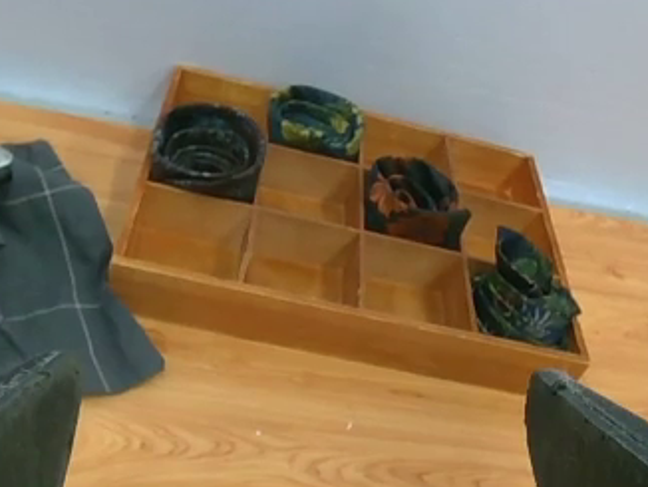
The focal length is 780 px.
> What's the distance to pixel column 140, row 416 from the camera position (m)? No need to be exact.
0.48 m
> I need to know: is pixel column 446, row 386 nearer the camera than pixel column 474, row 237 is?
yes
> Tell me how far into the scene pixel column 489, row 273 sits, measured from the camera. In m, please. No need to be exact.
0.59 m
